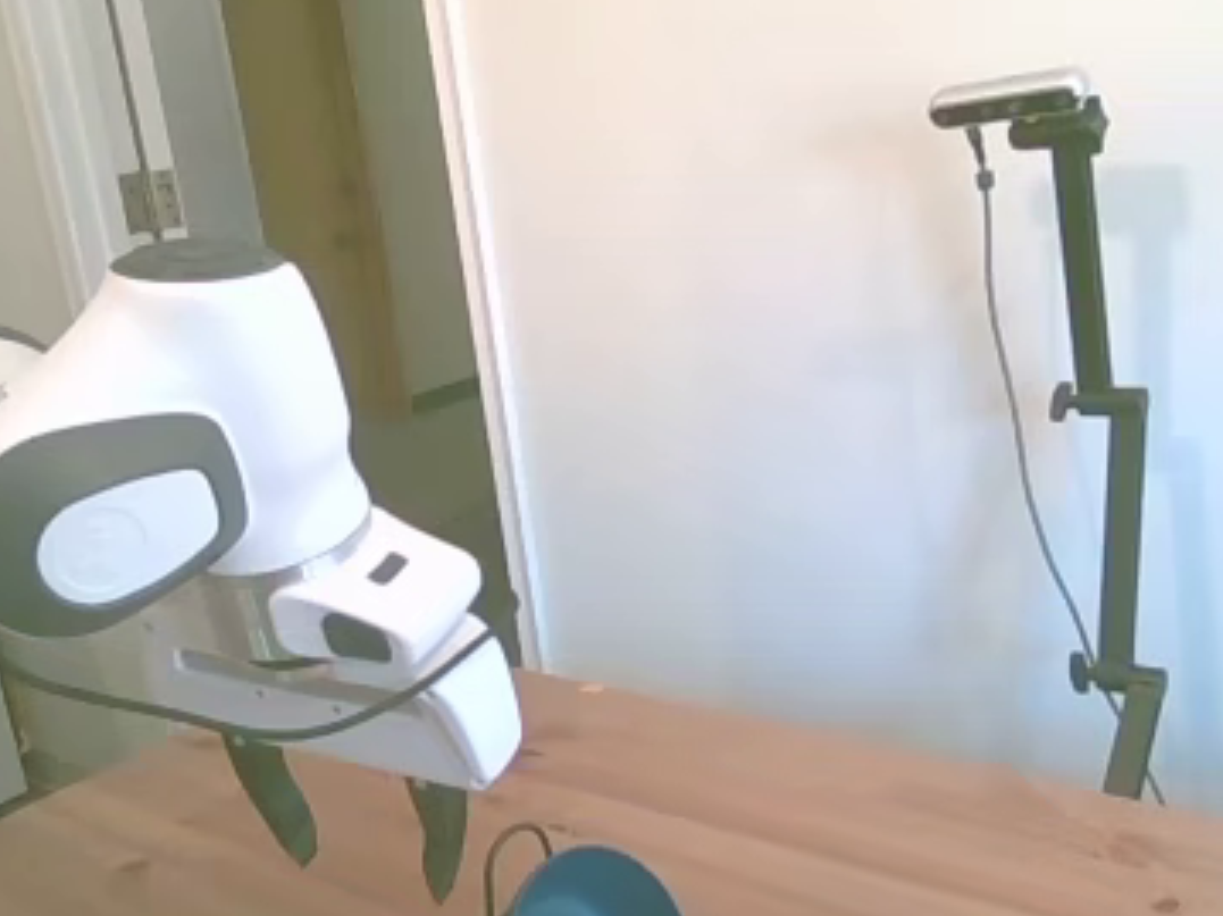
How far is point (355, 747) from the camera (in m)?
0.640
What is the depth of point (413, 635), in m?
0.569
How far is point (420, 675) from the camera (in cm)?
58.4
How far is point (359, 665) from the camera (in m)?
0.594
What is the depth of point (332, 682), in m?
0.628
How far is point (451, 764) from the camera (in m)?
0.616
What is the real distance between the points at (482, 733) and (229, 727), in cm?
15.4
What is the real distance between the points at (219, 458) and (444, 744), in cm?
17.5
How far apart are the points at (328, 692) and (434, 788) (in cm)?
6.9
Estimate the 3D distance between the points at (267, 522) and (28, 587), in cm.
10.3
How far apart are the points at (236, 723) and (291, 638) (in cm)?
11.0
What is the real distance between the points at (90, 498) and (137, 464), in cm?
2.1
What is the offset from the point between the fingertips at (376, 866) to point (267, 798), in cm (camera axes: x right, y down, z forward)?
-5.6, -3.8, -0.8
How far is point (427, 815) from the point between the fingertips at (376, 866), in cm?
8.0
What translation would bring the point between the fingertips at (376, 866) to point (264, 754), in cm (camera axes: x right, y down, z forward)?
-5.4, -6.5, -2.7
